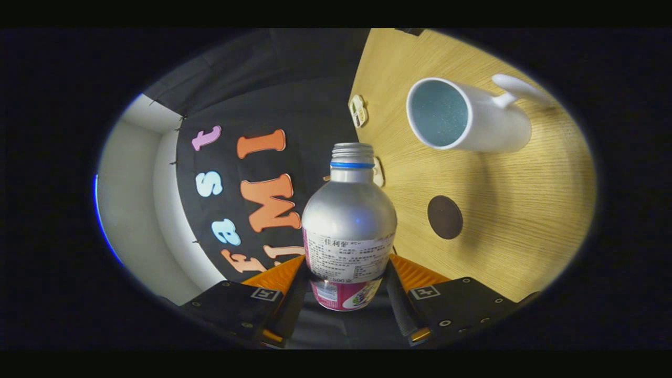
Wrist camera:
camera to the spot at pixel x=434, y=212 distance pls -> Roughly 13.2 in
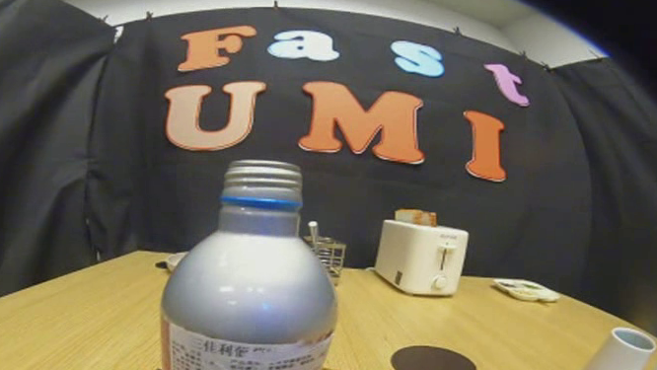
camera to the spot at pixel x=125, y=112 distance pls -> Roughly 40.1 in
